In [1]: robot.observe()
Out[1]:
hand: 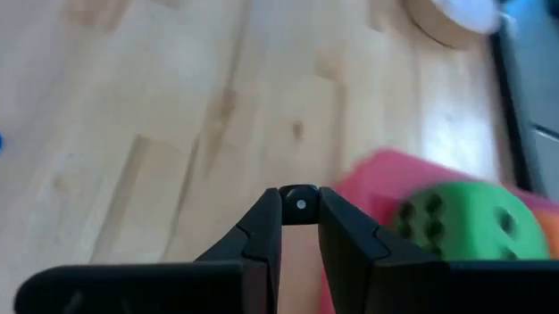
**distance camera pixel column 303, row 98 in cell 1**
28.0 centimetres

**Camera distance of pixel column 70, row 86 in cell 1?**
21.2 centimetres

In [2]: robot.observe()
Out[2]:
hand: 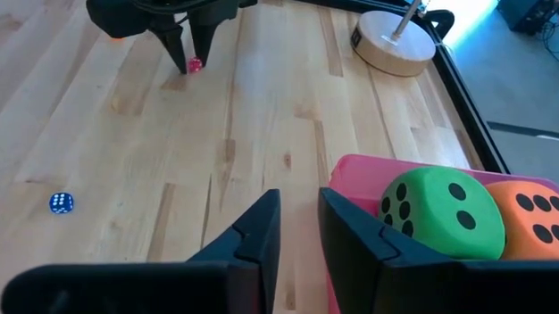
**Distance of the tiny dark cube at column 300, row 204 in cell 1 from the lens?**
10.4 centimetres

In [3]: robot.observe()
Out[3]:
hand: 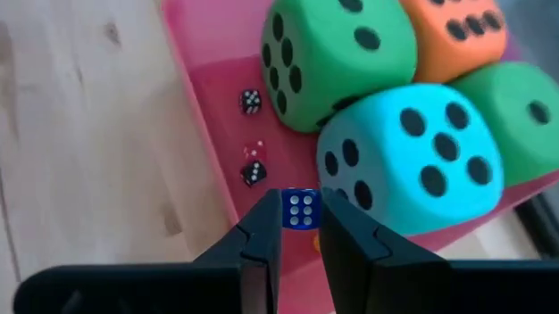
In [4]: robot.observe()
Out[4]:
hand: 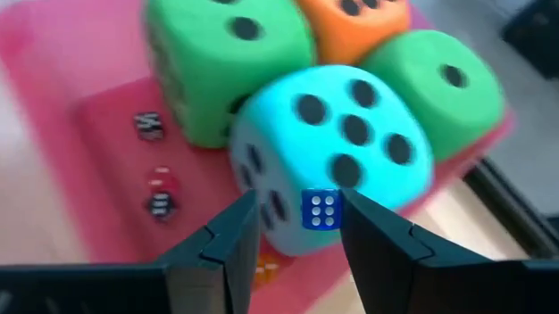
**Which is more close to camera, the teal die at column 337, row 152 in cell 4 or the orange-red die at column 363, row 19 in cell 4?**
The teal die

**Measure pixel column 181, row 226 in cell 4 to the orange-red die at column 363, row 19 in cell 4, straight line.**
16.5 centimetres

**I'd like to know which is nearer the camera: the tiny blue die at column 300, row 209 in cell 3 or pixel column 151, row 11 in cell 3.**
The tiny blue die at column 300, row 209 in cell 3

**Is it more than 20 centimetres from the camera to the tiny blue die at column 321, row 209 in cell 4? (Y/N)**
N

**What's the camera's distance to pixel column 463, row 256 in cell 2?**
23.2 centimetres

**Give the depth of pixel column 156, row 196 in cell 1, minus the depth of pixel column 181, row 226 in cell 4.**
3.3 centimetres

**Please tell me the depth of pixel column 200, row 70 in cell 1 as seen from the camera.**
25.3 centimetres

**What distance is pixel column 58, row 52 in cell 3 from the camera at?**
19.6 centimetres

